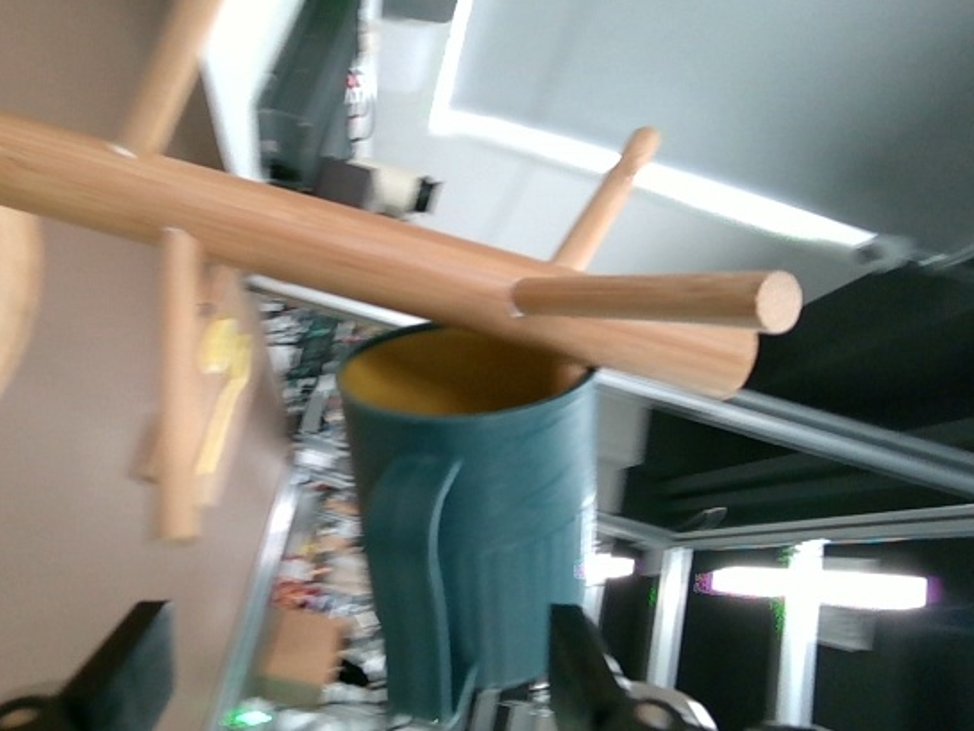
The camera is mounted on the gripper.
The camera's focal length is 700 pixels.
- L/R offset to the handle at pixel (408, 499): Right 10 mm
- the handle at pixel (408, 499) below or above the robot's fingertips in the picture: Above
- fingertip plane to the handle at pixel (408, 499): 9 mm
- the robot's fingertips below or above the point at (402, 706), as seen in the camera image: Above
